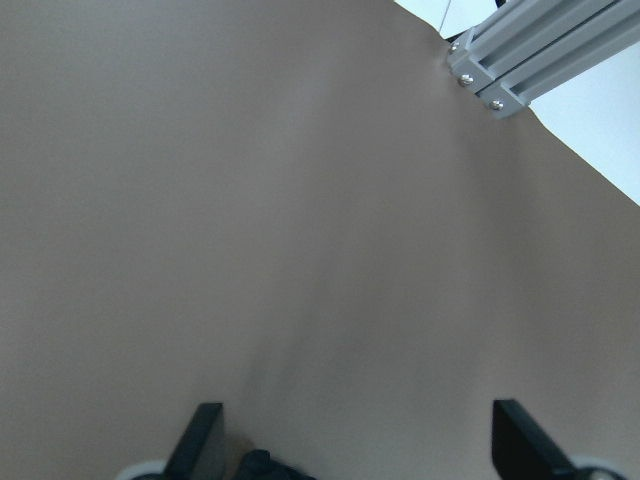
**Question:** Does the camera see the point at (168, 374) at a greater distance than the metal post @ (520, 60)? (yes/no)
**Answer:** No.

**Question:** The point at (594, 380) — depth?
**Answer:** 34.8 cm.

**Question:** Please report the distance between the lens and the point at (122, 432).
**Answer:** 20.0 cm.

**Question:** How much distance separates the camera from the point at (55, 47)?
**Answer:** 22.8 cm.

**Question:** In this picture, how far from the camera is the point at (276, 458)?
**Answer:** 22.8 cm.

**Question:** how far between the point at (276, 458) and the point at (168, 374)
**Answer:** 6.8 cm.

